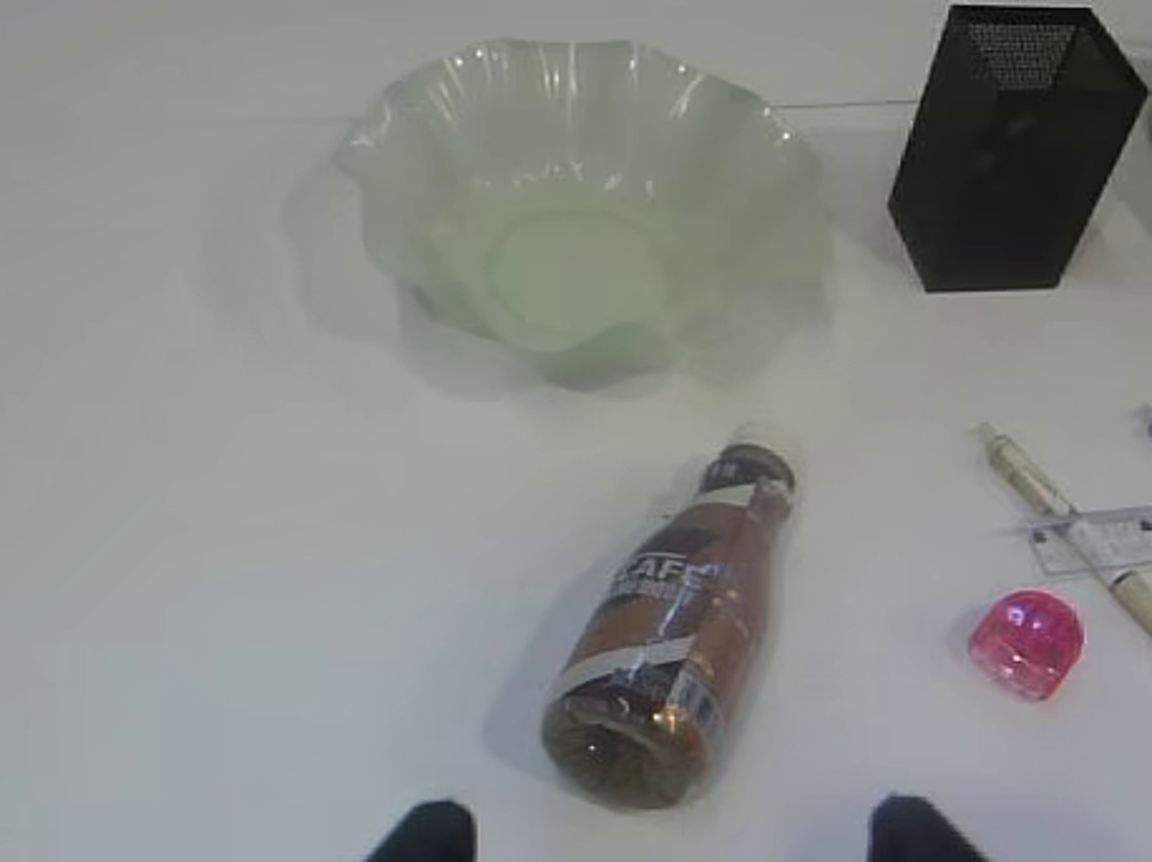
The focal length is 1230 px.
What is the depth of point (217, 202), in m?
0.589
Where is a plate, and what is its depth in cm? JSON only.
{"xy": [572, 192], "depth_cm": 62.0}
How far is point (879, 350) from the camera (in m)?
0.584
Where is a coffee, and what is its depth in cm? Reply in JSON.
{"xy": [670, 632], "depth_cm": 40.1}
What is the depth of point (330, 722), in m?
0.431
